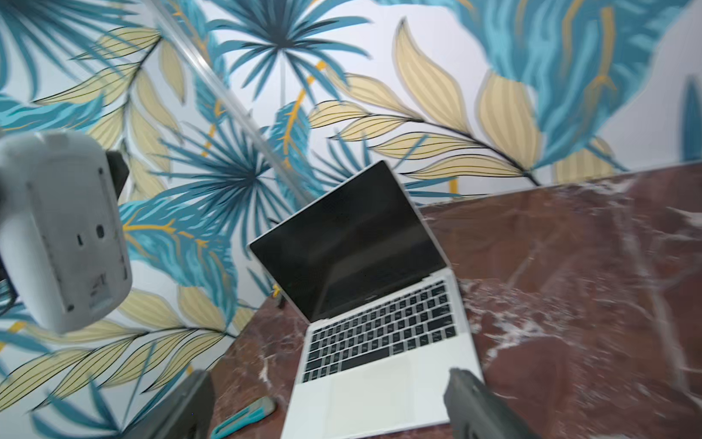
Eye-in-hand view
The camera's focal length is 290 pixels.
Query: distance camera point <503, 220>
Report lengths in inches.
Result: That's 20.4 in.
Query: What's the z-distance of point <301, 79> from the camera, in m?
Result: It's 0.697 m away.
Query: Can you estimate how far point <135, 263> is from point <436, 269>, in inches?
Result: Around 28.1 in.
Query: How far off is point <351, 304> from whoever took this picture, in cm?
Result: I'd estimate 56.2 cm.
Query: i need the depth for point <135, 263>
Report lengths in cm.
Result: Point <135, 263> sits about 68.8 cm away.
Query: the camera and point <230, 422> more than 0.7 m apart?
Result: no
